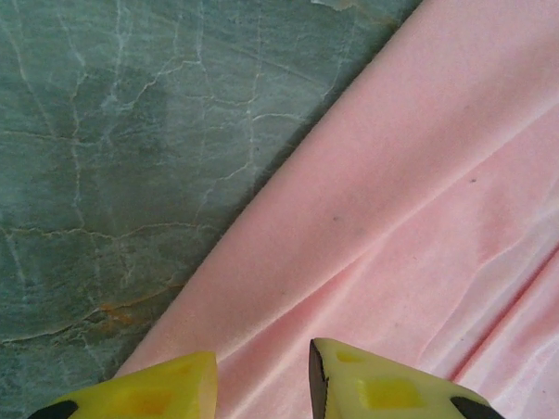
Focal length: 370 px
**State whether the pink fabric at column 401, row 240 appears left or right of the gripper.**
It's right for the pink fabric at column 401, row 240.

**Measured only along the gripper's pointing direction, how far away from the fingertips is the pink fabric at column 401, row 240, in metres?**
The pink fabric at column 401, row 240 is 0.05 m ahead.

